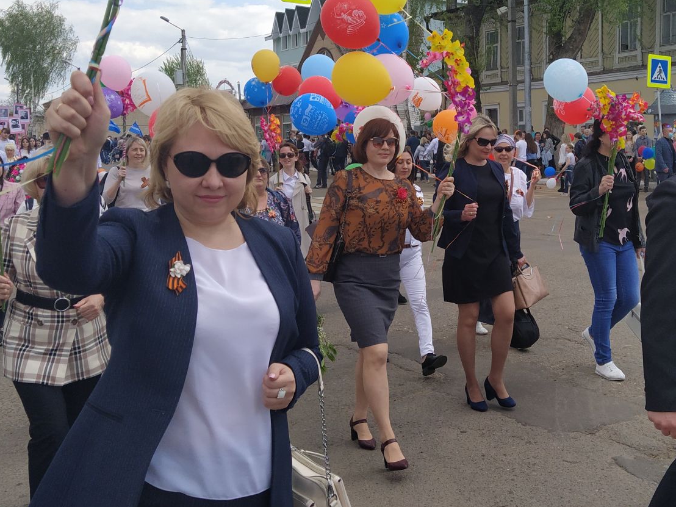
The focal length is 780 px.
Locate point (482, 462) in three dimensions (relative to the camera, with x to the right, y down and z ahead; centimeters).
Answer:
(82, 118, 447)

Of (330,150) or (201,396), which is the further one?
(330,150)

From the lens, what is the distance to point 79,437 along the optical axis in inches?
76.8

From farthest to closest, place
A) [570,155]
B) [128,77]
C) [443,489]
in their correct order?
[570,155], [128,77], [443,489]

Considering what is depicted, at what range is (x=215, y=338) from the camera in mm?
1987

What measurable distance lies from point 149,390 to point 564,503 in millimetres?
2700

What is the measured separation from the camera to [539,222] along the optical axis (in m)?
15.6

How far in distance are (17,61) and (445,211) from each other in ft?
250

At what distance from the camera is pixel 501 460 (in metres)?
4.47

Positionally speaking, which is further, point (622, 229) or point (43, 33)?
point (43, 33)

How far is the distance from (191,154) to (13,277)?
205 cm

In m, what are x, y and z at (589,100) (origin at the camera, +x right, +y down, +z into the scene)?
(2.39, -1.45, 7.18)

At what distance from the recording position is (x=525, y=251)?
38.2 ft

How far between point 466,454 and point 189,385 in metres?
2.95

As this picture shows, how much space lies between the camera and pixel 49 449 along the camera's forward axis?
143 inches

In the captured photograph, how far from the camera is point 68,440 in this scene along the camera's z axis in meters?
1.96

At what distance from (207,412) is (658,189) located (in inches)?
70.2

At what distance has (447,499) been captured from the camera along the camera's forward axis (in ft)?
13.3

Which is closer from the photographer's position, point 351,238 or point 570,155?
point 351,238

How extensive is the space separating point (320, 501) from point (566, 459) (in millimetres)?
2591

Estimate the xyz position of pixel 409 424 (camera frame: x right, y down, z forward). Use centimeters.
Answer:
(46, 109, 512)

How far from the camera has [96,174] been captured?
166 cm

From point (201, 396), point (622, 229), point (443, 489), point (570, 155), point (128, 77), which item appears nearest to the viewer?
point (201, 396)
